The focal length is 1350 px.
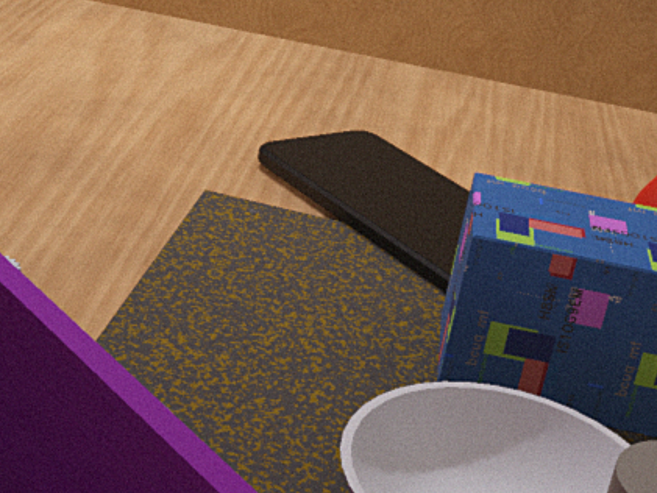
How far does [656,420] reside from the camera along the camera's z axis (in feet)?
1.545

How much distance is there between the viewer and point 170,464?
29.8 cm

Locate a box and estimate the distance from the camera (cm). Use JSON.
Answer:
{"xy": [573, 301], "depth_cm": 45.5}

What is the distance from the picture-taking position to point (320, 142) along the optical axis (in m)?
0.644

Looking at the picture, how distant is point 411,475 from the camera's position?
41.8 cm

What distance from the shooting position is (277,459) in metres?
0.424

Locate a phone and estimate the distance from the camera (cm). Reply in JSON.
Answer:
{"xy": [378, 195], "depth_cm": 59.9}

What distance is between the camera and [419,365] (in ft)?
1.608

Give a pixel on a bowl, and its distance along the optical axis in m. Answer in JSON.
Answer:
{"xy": [478, 484], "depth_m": 0.424}

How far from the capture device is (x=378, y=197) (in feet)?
1.961

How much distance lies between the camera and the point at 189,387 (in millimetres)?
452
